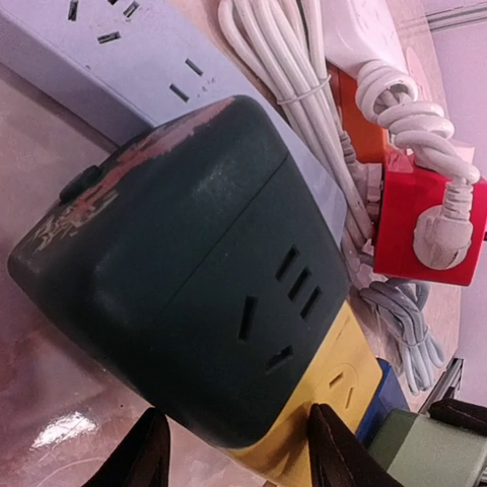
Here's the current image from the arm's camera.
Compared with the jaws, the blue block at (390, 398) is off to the right.
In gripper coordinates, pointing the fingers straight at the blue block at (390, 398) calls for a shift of 6.5 cm right and 2.9 cm down.
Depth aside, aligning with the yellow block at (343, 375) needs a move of 3.4 cm right and 0.3 cm up.
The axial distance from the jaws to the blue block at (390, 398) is 2.7 cm.
